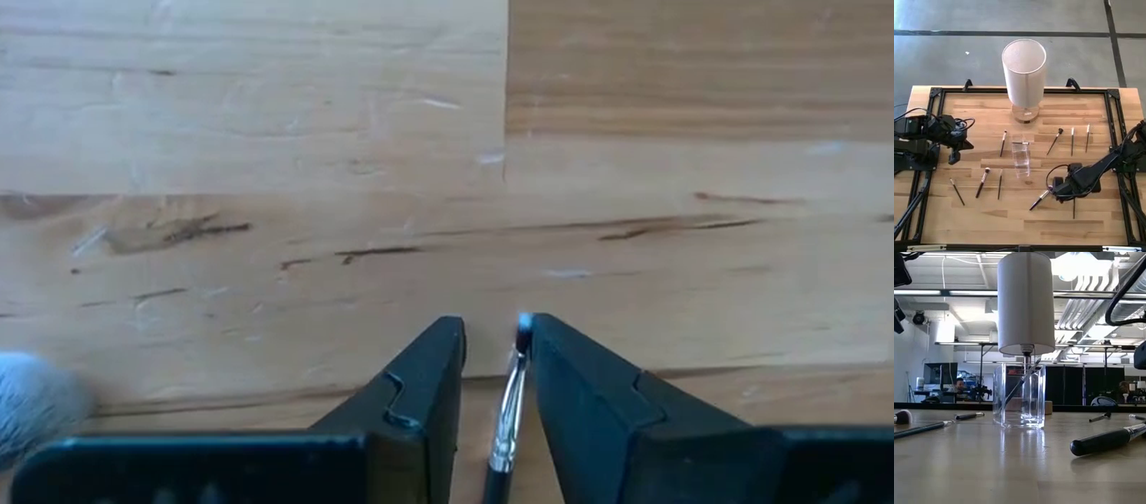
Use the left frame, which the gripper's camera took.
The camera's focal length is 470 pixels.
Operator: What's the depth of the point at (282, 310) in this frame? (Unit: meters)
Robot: 0.097 meters.
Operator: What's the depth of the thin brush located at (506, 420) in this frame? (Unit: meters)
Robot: 0.105 meters.
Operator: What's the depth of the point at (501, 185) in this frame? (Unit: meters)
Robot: 0.096 meters.
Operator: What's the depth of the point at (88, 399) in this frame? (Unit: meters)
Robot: 0.097 meters.
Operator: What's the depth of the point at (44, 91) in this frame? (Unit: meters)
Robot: 0.087 meters.
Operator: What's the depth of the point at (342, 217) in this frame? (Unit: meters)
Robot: 0.095 meters.
